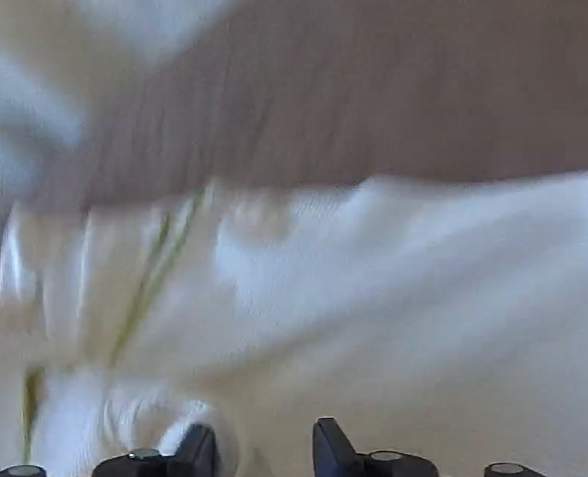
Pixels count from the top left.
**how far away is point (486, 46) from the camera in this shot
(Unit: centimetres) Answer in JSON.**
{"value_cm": 27.7}

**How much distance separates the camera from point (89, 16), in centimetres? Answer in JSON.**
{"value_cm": 85.5}

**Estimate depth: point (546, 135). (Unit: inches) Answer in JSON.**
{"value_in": 8.6}

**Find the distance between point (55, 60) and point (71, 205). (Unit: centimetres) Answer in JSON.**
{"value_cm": 45.5}

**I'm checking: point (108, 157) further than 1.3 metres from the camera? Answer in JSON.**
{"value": false}

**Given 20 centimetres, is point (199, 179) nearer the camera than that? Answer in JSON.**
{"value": false}

